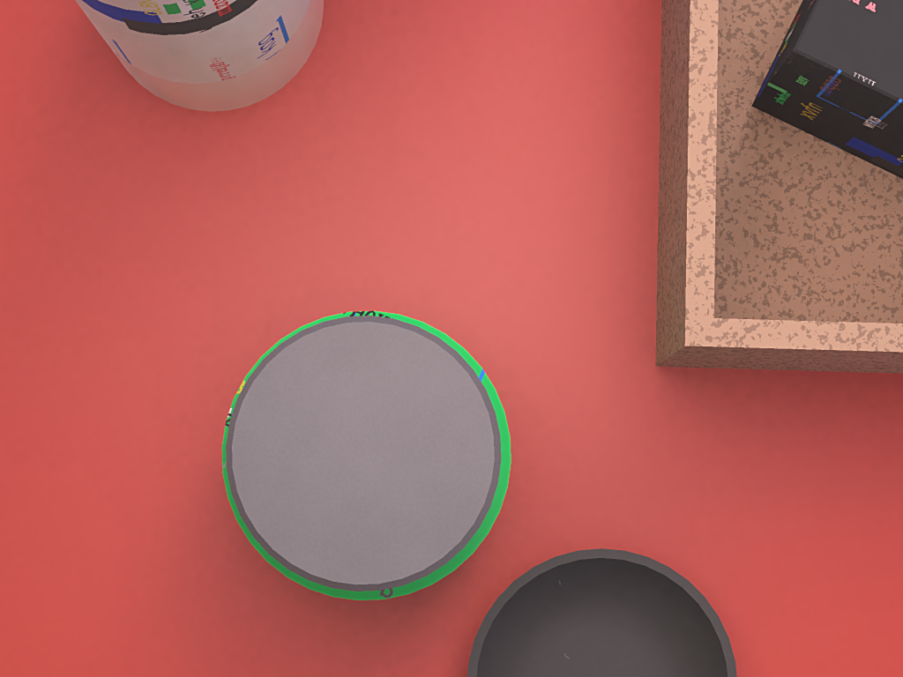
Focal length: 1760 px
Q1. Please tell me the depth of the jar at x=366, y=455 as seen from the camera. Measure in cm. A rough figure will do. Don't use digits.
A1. fifty centimetres

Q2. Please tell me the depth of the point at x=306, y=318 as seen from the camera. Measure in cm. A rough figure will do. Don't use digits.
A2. sixty centimetres

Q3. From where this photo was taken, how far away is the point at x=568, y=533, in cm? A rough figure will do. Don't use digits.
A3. fifty-nine centimetres

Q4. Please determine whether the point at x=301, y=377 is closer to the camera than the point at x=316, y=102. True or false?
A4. true

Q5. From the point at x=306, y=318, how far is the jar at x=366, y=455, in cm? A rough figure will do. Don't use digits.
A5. eleven centimetres

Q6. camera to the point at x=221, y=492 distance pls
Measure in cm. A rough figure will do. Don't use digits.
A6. fifty-nine centimetres

